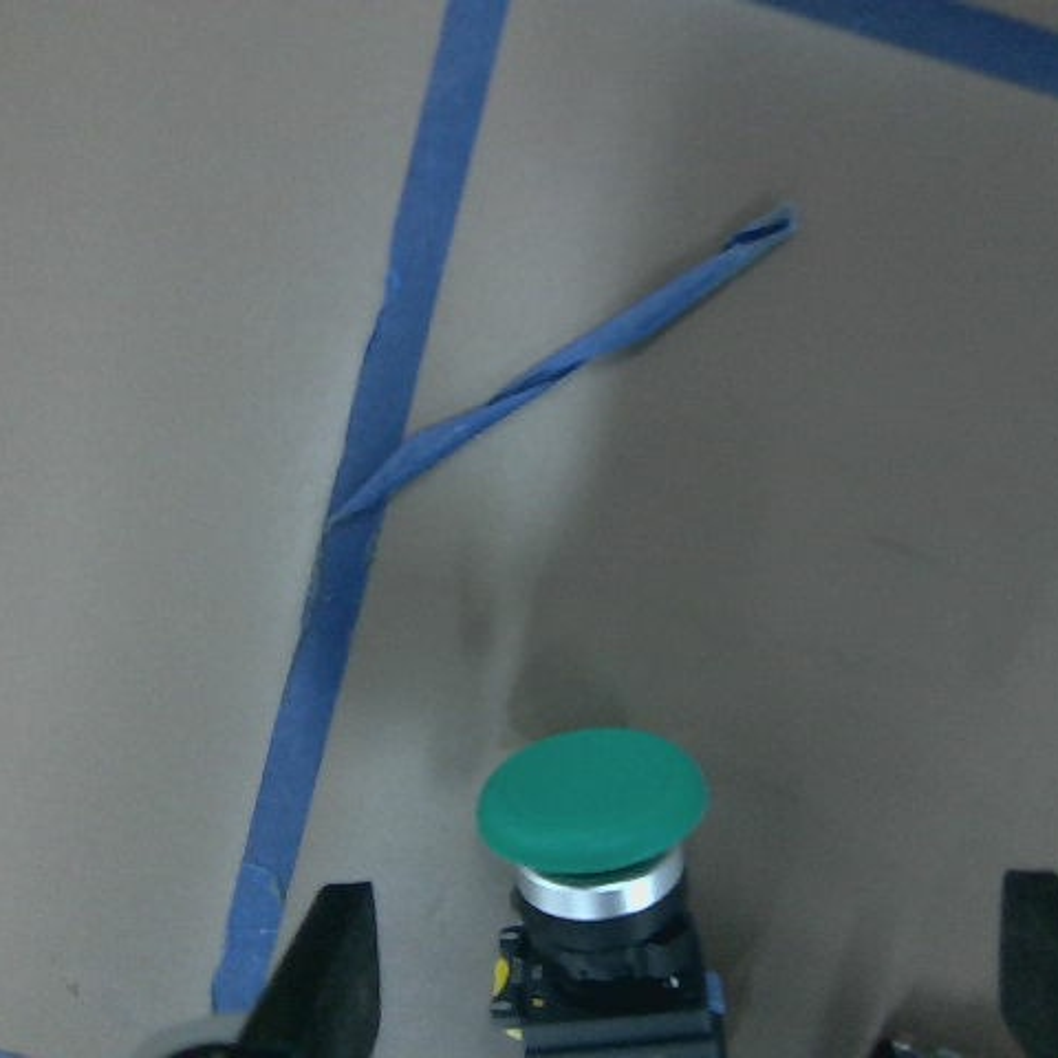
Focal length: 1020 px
1. Any idea how wide the green cap at pixel column 602, row 799 is (mm)? No need to be exact. Return JSON.
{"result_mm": 38}
2. How far back from the lens is the green cap at pixel column 602, row 799 (mm)? No need to be exact. Return JSON.
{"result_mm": 167}
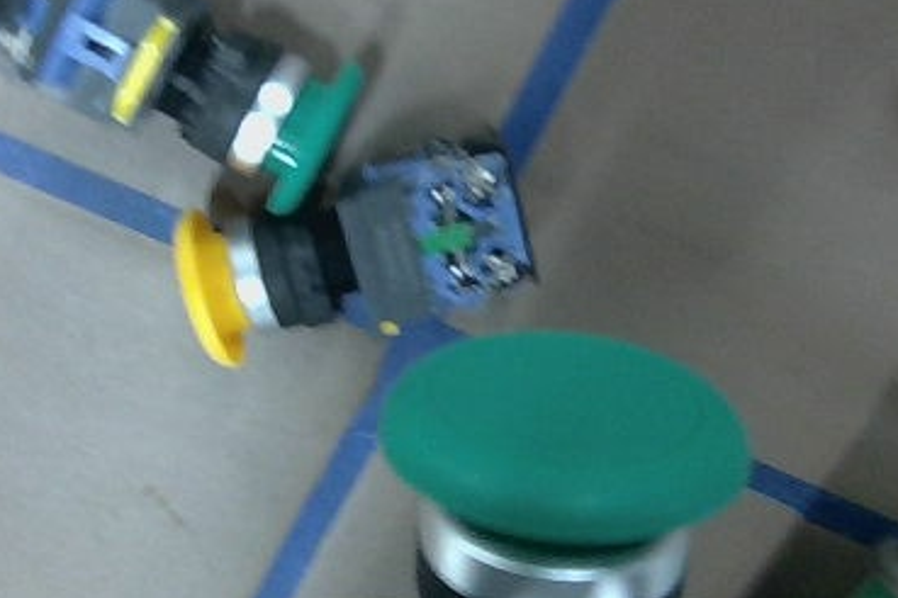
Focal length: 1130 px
3. How far back from the lens is the green cap at pixel column 575, row 441 (mm)? No need to be exact. Return JSON.
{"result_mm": 119}
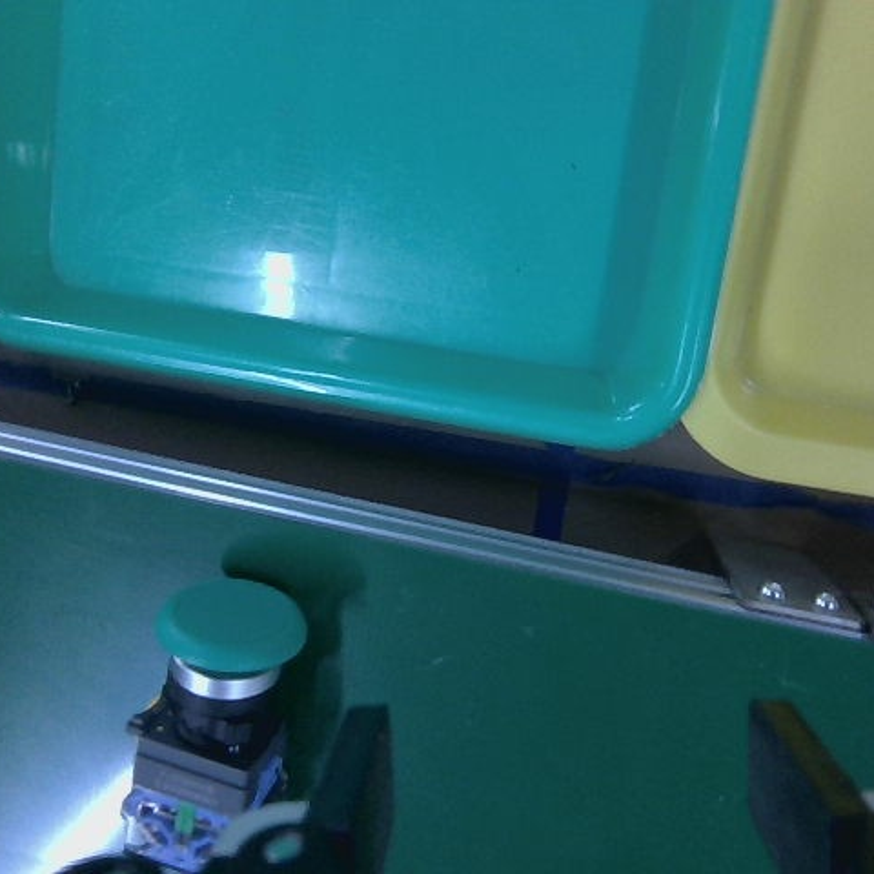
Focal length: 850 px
4. How far back from the lens is the green cap at pixel column 228, row 627 (mm)? No need to be exact. Return JSON.
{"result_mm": 235}
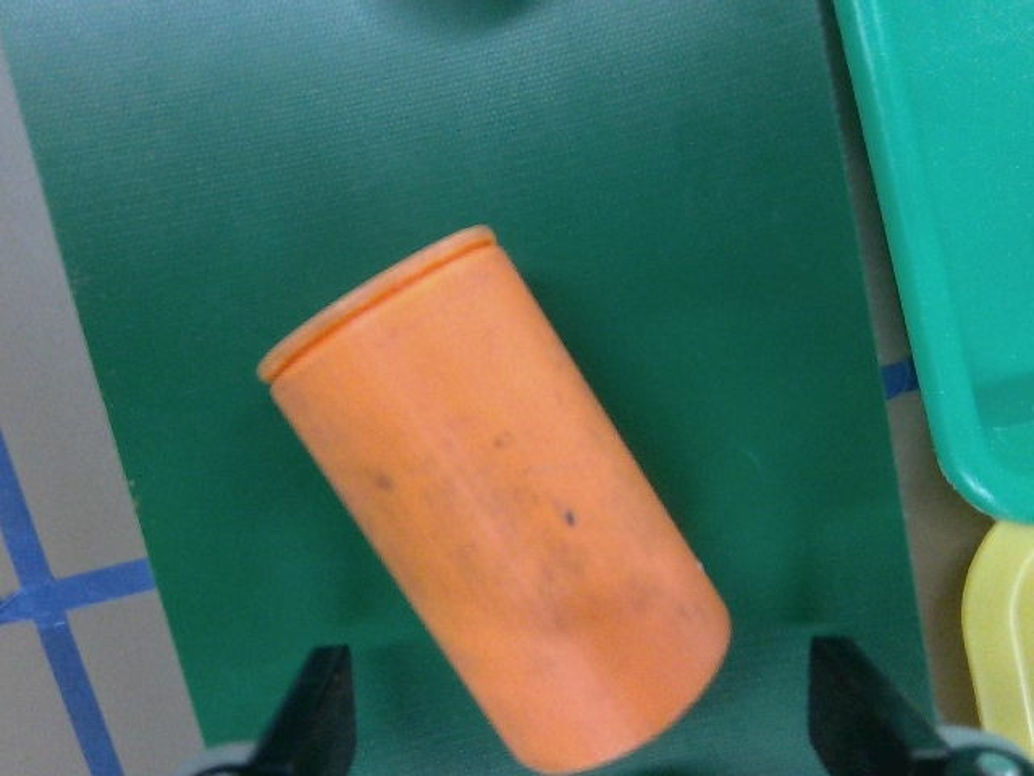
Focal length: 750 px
5. How far back from the lens is the green tray at pixel column 243, row 157 (mm)? No need to be exact. Return JSON.
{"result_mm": 141}
